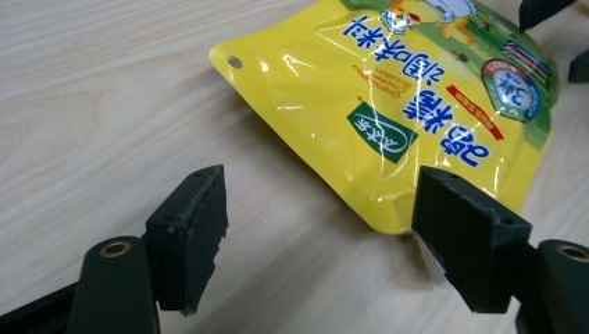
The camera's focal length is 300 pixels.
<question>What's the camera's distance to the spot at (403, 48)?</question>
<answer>16.8cm</answer>
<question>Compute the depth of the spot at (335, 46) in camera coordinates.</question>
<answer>16.7cm</answer>
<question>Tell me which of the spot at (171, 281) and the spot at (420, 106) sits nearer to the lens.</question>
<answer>The spot at (171, 281)</answer>
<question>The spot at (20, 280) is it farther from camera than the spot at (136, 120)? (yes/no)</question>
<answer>No</answer>
